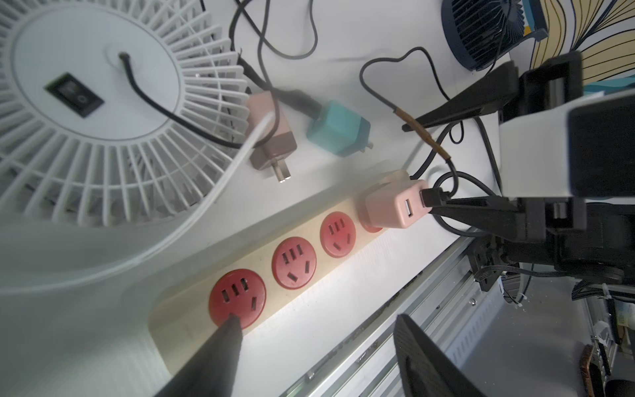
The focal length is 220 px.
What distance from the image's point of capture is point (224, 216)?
177 mm

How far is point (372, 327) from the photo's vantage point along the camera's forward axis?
0.240 meters

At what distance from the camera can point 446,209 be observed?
0.594 feet

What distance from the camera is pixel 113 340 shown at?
5.48 inches

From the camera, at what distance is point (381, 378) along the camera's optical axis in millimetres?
238

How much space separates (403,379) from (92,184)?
146 millimetres

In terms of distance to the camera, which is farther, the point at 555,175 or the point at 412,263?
the point at 412,263

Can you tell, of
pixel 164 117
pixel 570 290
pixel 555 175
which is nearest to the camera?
pixel 555 175

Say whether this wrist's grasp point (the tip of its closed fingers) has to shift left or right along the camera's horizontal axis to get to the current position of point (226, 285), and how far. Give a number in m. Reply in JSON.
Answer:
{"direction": "left", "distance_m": 0.060}

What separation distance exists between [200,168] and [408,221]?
0.144m

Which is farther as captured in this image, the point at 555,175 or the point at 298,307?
the point at 298,307

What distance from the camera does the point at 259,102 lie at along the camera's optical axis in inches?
6.26

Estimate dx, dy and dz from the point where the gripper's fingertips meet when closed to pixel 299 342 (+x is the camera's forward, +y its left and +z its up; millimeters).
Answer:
(103, 16, -71)

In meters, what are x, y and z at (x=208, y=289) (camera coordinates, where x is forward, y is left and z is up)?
(0.143, 0.070, -0.055)

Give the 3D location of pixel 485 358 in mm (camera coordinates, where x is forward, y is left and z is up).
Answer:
(329, -250, -224)

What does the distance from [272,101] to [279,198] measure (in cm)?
7.7

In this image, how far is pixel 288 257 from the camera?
6.65 inches

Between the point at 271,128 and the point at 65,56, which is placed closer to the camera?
the point at 65,56

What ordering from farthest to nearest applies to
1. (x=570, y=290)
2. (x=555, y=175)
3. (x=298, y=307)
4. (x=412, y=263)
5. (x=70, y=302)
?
(x=570, y=290) → (x=412, y=263) → (x=298, y=307) → (x=70, y=302) → (x=555, y=175)

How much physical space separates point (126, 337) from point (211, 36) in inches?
7.15

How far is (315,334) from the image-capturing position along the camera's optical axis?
20.7 centimetres

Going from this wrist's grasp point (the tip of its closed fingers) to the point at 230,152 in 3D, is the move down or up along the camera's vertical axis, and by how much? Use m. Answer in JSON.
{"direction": "up", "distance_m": 0.074}

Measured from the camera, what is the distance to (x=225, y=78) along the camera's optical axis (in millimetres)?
124

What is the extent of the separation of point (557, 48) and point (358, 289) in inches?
25.45

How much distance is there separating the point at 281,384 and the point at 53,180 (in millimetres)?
198

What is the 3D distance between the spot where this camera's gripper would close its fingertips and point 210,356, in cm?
4.2

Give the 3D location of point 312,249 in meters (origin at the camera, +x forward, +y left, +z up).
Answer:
(0.180, 0.003, -0.039)
